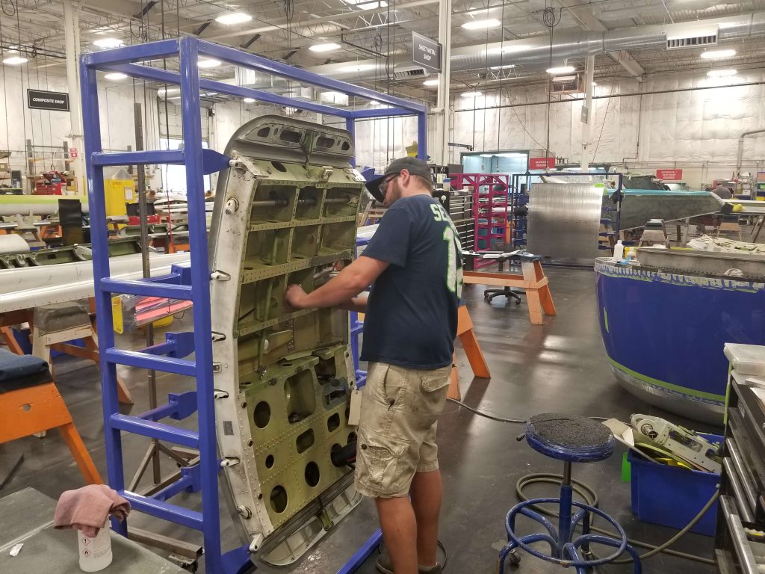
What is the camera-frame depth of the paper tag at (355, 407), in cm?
283.8
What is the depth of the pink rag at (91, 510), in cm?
161.7
